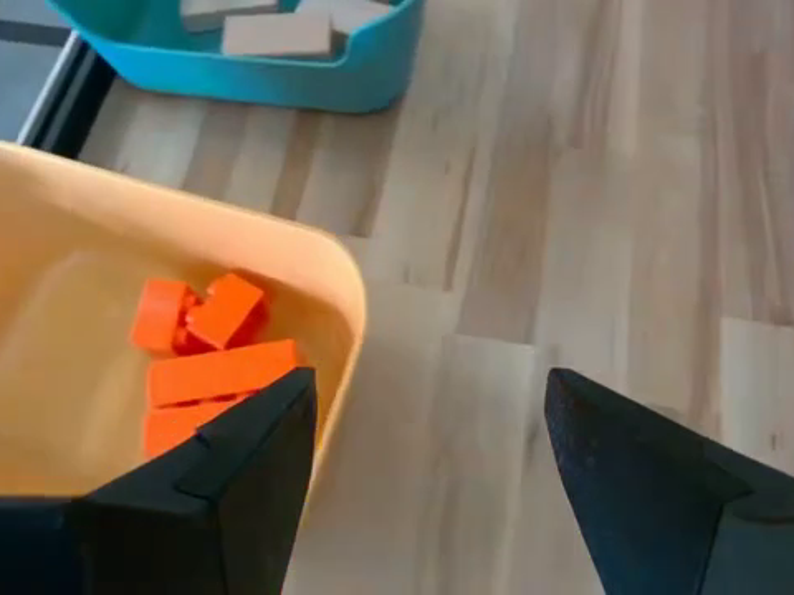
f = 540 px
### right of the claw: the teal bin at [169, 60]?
No.

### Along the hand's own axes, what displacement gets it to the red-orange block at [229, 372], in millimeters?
82 millimeters to the left, 53 millimeters down, 112 millimeters forward.

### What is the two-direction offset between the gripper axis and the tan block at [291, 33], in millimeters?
68 millimeters to the left, 95 millimeters up.

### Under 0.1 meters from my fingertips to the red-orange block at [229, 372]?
No.

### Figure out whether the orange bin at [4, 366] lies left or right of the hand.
Left.

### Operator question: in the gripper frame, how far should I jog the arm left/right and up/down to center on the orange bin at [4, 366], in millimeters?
207 millimeters to the left, 66 millimeters down.

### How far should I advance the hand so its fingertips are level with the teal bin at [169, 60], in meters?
0.214 meters.

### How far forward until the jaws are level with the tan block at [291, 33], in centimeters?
23.6 centimeters.

